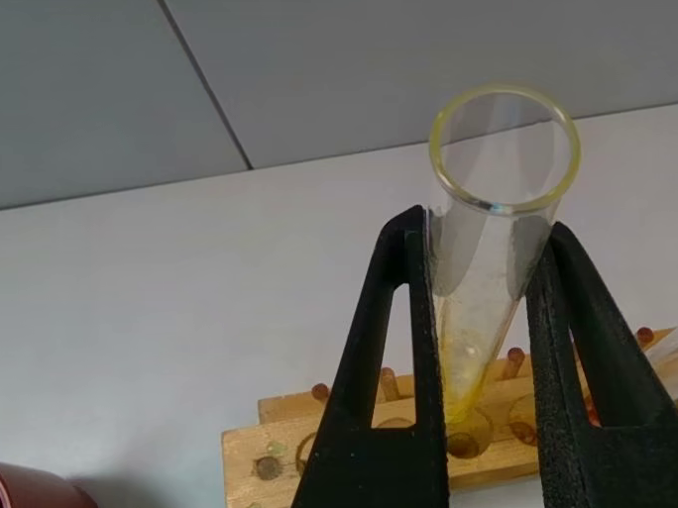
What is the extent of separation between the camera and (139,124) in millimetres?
392

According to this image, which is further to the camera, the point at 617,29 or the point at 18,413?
the point at 18,413

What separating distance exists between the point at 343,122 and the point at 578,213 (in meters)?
0.160

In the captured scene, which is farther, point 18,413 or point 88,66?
point 18,413

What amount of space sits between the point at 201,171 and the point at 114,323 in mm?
111

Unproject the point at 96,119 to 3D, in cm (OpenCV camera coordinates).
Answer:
(-13.5, -7.7, 38.3)

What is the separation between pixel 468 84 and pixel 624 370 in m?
0.321

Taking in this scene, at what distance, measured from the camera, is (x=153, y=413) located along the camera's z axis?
38.2 centimetres

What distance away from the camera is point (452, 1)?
1.046 ft

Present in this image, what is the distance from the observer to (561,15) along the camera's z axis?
332mm

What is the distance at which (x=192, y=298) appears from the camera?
410mm

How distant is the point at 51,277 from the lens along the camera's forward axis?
1.418 feet

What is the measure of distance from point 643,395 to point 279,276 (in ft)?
1.096

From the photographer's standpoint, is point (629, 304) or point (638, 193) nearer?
point (629, 304)

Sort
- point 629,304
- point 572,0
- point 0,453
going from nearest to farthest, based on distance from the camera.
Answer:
point 572,0, point 629,304, point 0,453

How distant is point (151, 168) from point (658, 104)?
0.344 meters

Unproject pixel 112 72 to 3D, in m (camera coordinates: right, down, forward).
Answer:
(-0.116, -0.095, 0.350)

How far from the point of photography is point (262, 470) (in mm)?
269

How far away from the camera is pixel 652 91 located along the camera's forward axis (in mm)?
400

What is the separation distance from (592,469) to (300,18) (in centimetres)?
29.4

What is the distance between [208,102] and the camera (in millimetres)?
377

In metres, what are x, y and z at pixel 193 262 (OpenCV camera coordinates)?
(-0.090, 0.006, 0.420)

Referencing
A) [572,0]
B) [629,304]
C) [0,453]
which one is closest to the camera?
[572,0]
